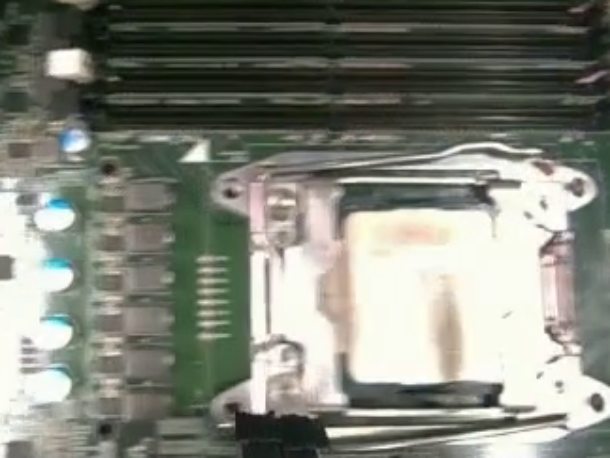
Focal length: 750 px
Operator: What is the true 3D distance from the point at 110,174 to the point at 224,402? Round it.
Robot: Just about 3 inches.
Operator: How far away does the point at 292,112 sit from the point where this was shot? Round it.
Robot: Roughly 8 inches.
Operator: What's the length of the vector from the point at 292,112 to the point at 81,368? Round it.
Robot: approx 3 inches
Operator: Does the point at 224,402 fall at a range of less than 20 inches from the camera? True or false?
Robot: True.
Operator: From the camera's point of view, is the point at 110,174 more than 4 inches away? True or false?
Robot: True.
